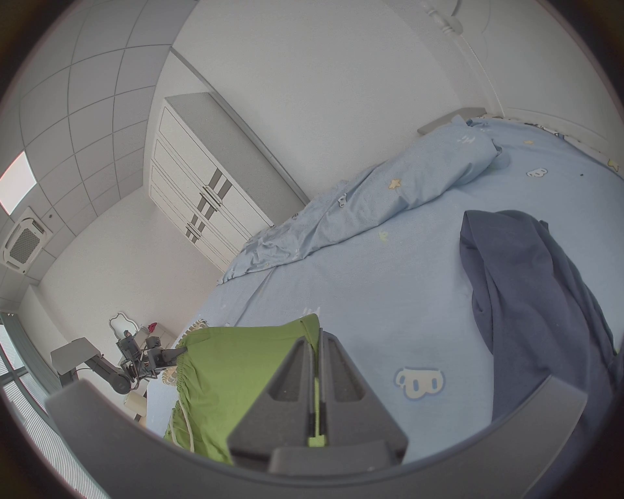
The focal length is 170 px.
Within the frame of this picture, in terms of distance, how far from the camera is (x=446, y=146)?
0.31 metres

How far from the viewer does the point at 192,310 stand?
2.59 m

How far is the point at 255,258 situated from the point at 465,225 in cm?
80.1

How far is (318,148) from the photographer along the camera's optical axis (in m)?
1.29

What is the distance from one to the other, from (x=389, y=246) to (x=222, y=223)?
1.64 m

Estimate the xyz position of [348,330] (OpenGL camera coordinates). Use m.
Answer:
(0.057, -0.122, -0.238)

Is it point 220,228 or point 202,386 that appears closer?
point 202,386

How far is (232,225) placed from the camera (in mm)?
1531

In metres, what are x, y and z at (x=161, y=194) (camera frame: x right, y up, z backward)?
(-1.868, 0.687, -1.610)

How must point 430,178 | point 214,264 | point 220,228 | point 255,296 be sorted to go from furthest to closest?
point 214,264, point 220,228, point 255,296, point 430,178

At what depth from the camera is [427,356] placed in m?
0.14

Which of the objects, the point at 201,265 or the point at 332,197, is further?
the point at 201,265

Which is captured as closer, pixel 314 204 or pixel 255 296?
pixel 255 296

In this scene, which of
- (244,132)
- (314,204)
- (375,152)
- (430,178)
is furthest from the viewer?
(244,132)

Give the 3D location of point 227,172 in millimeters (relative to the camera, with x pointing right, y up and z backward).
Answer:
(-630, 584, -1130)

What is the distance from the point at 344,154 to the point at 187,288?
10.659ft

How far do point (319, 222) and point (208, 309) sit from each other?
2.788 feet

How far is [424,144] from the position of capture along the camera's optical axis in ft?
1.26

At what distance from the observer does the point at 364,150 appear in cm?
116.7

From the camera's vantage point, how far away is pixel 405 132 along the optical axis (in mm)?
959

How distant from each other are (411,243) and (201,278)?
118.23 inches

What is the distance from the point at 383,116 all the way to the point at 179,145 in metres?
1.65

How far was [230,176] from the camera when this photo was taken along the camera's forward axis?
45.12 inches
